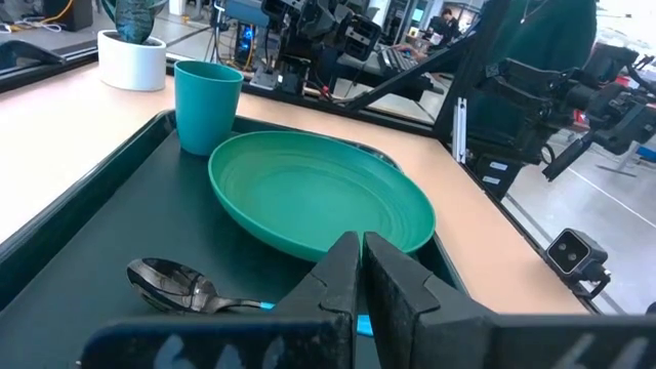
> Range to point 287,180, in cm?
39.9cm from the camera.
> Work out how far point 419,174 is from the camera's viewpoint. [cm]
I'd estimate 56.5cm.
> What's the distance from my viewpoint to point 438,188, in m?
0.539m or so.
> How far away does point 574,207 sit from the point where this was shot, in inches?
Looks like 99.4in.
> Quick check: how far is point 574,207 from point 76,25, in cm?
About 479.8cm apart.
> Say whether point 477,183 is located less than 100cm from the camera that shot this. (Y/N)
Y
